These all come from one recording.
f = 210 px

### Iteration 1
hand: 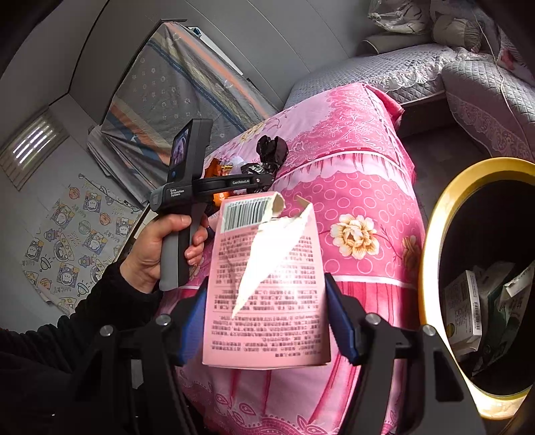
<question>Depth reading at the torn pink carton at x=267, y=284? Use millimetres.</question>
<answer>104mm</answer>
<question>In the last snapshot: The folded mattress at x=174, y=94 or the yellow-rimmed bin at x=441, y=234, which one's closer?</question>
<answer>The yellow-rimmed bin</answer>
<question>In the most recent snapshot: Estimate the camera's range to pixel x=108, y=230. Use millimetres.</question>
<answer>2017mm</answer>

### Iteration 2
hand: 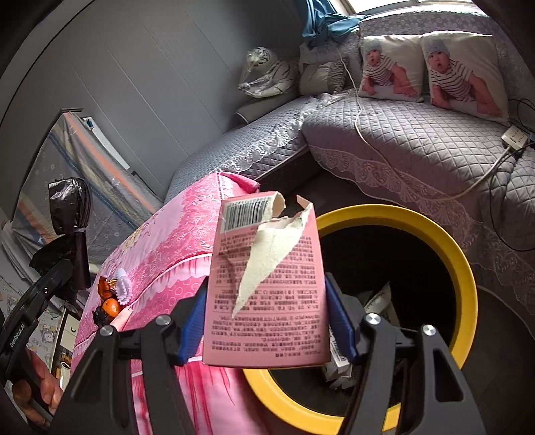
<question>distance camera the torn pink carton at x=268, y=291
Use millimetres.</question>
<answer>94mm</answer>
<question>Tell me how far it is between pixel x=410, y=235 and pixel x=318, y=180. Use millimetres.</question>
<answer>1107mm</answer>
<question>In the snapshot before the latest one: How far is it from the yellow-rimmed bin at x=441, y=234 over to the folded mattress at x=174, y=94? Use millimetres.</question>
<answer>1848mm</answer>
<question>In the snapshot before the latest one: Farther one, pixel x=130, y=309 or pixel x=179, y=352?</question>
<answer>Pixel x=130, y=309</answer>
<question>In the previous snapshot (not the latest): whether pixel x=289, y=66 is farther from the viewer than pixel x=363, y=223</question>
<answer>Yes</answer>
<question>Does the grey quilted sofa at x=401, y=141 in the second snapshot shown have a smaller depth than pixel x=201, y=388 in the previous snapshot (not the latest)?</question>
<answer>No</answer>
